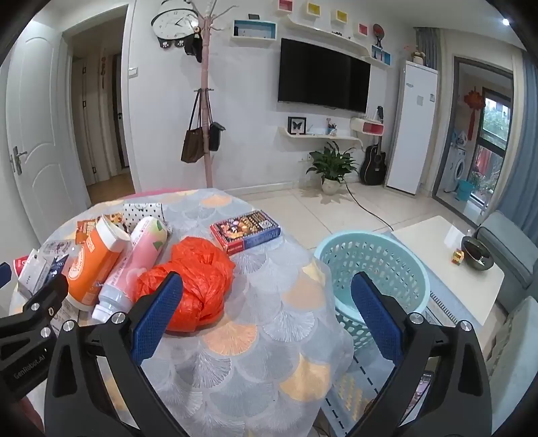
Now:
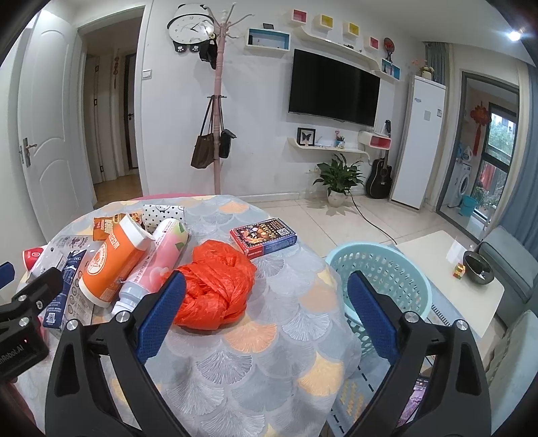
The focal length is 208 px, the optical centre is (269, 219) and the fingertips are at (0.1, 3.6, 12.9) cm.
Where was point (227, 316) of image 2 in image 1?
[202, 317]
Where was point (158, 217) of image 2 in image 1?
[138, 216]
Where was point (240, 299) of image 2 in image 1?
[214, 299]
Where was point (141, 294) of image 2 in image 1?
[118, 296]
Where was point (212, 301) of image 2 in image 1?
[186, 302]
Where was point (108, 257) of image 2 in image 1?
[85, 261]
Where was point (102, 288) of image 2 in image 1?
[82, 292]
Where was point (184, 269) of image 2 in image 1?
[159, 269]
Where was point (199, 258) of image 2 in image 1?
[176, 257]
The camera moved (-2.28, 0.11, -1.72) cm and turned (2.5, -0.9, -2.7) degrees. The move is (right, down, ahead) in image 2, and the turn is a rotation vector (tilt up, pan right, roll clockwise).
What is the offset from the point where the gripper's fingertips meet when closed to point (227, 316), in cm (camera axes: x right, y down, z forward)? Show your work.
Match in image 1: (202, 317)
Lens distortion: too large to triangulate
Depth by eye ≈ 19.2 cm
Right of the camera ≈ -4.3 cm
Down from the camera ≈ 9.9 cm
Offset = (right, down, depth) - fingertips = (-4.3, 9.9, 19.2) - (0.1, 3.6, 12.9) = (-4.4, 6.3, 6.3) cm
Is that point where the fingertips would close? no
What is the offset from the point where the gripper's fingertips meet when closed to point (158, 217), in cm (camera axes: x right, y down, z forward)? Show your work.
Match in image 1: (138, 216)
Lens distortion: too large to triangulate
Depth by eye ≈ 29.3 cm
Right of the camera ≈ -17.3 cm
Down from the camera ≈ -0.3 cm
Offset = (right, down, depth) - fingertips = (-17.3, -0.3, 29.3) - (0.1, 3.6, 12.9) = (-17.4, -3.9, 16.4) cm
Is that point where the fingertips would close? no
